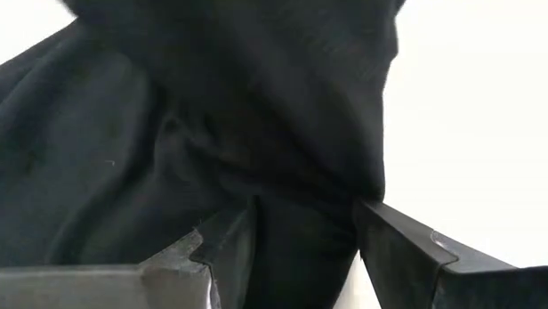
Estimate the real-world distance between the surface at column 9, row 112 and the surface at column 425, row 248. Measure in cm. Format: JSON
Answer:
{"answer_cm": 18.2}
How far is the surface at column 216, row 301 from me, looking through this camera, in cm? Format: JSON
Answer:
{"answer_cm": 6.1}
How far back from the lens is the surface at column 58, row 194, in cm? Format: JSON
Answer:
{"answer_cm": 12.8}
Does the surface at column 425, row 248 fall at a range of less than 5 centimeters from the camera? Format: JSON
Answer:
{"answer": false}
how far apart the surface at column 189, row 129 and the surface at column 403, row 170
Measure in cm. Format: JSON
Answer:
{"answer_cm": 10.0}
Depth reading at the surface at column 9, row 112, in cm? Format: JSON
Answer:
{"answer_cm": 13.8}
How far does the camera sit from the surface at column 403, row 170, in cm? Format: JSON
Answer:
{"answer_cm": 13.5}
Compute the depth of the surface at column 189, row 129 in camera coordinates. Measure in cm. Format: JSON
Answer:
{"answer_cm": 12.5}
